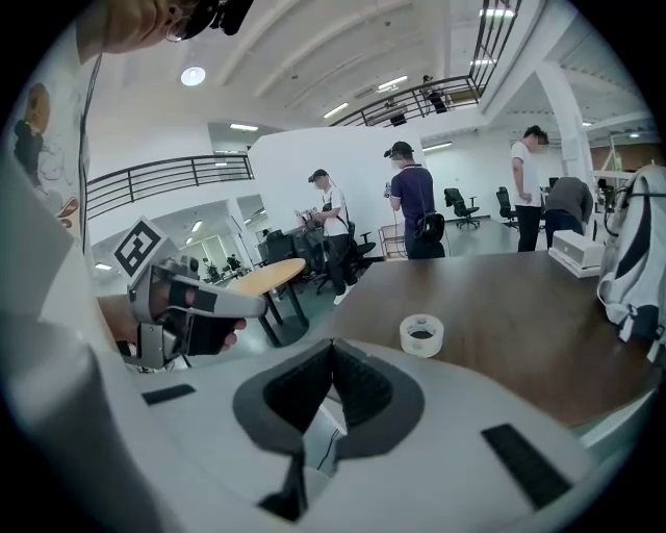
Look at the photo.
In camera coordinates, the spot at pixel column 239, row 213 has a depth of 3761mm.
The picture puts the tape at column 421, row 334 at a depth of 396mm.
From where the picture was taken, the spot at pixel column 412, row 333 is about 404mm away.
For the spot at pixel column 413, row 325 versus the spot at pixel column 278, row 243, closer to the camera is the spot at pixel column 413, row 325.
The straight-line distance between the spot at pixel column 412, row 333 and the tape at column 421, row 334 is 28mm.
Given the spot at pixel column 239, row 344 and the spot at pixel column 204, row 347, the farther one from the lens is the spot at pixel column 239, row 344.
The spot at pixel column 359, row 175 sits 2646mm from the camera.
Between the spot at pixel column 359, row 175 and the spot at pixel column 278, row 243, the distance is 2067mm.
